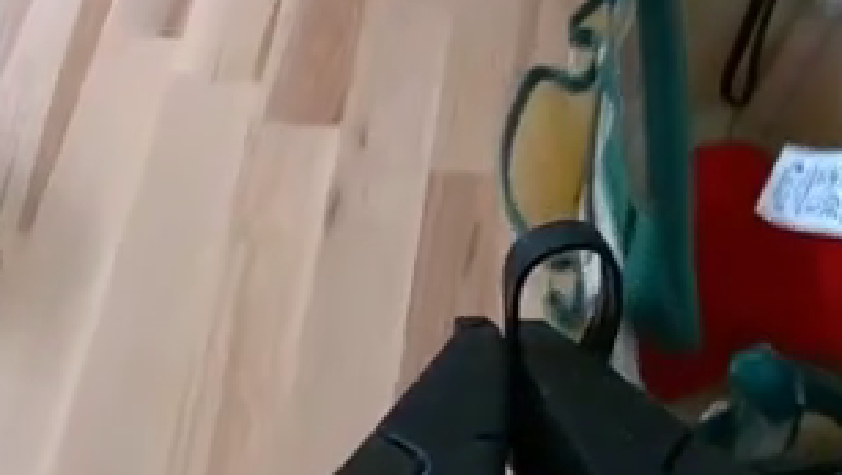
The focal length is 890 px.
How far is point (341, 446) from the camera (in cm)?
37.3
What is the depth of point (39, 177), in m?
0.44
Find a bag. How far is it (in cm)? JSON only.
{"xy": [794, 34], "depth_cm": 32.7}
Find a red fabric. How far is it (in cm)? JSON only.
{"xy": [794, 286], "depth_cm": 27.4}
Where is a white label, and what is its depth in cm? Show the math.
Position in the image: (832, 190)
Opposite edges: (823, 236), (837, 152)
Size in the image = √((837 − 823)² + (236 − 152)²) = 85 px
Actual size ≈ 2.7 cm
Depth = focal length × actual size ÷ size in the image = 890 × 2.7 ÷ 85 = 28.3 cm
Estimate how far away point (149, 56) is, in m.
0.47
